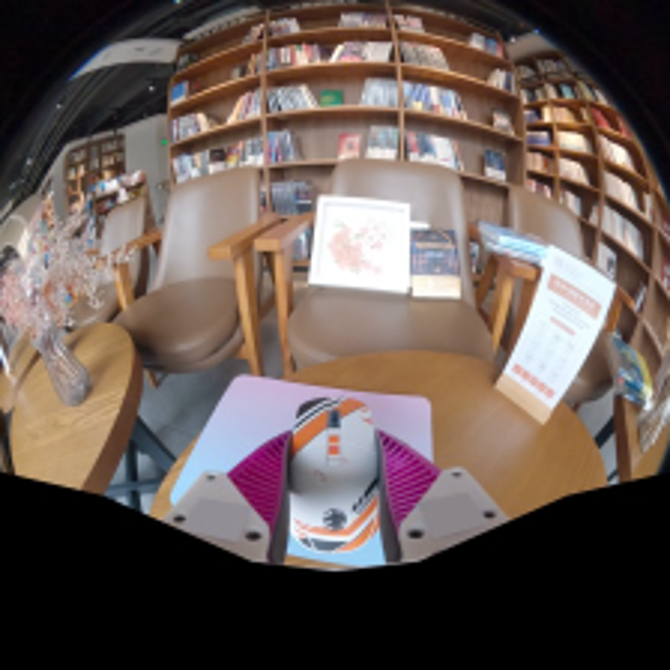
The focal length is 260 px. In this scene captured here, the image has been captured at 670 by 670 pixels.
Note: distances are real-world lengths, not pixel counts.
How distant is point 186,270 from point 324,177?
128.3 centimetres

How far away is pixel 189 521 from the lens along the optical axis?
6.1 cm

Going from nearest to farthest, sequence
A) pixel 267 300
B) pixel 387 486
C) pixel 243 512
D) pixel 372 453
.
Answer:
pixel 243 512
pixel 387 486
pixel 372 453
pixel 267 300

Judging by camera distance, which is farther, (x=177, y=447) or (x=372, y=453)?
(x=177, y=447)

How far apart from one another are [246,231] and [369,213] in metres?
0.36

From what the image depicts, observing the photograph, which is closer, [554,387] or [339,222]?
[554,387]

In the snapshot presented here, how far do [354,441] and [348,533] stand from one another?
0.201 feet

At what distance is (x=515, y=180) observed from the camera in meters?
1.25

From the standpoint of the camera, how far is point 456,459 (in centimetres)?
24.2

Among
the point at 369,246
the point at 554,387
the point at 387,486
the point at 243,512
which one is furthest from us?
the point at 369,246

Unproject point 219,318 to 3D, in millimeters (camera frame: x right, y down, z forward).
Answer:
(-303, -40, 641)

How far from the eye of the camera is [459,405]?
301 mm

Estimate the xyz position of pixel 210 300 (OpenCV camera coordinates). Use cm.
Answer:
(-37.5, -10.0, 72.3)

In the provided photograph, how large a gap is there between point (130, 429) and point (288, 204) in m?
1.66

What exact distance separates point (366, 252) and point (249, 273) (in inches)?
13.26

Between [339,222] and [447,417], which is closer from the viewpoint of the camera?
[447,417]

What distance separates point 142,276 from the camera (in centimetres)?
95.7

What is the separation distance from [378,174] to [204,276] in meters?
0.71

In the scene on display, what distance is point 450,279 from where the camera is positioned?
0.70m

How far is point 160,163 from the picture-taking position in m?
3.93

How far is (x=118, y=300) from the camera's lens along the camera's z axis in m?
0.80

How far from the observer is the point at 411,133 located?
1.19 m

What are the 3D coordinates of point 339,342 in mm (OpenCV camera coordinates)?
(9, 18, 549)
